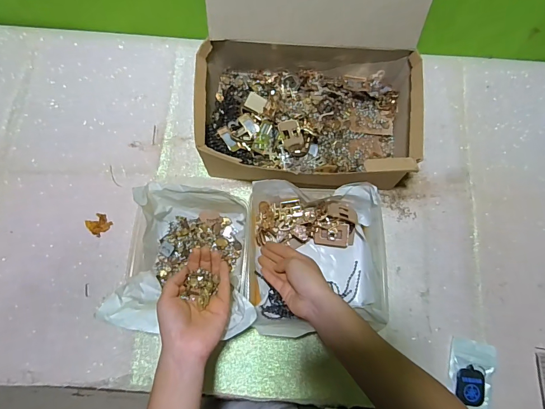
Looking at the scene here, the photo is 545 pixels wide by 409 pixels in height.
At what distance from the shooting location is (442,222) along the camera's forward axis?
0.570m

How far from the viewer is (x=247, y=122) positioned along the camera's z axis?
555 millimetres

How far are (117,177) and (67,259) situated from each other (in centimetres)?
15.0

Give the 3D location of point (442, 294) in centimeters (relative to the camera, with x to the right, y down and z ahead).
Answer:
(26.5, 14.0, 54.1)

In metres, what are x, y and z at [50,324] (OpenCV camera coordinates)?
(-0.332, 0.179, 0.536)

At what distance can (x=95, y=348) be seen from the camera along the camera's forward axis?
527 mm

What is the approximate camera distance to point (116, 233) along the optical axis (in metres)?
0.576

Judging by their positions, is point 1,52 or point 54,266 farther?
point 1,52

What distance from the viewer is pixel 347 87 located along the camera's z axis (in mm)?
609

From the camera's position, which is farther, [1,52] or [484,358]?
[1,52]

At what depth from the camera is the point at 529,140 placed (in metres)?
0.604

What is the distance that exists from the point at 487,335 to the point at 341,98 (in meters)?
0.441

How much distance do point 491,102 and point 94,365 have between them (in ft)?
2.563

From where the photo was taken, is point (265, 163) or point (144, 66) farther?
point (144, 66)

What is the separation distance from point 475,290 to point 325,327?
0.942ft

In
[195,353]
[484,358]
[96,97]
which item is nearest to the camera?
[195,353]

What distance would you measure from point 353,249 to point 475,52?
434mm

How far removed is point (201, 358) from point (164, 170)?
0.326 meters

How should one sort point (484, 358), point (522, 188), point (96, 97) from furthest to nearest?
point (96, 97) → point (522, 188) → point (484, 358)

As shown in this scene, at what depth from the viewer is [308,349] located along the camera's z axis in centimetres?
52.5

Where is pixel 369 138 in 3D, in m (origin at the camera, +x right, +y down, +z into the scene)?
(0.167, -0.114, 0.599)

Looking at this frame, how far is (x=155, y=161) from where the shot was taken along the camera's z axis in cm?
60.5

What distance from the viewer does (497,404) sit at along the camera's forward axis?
0.495m
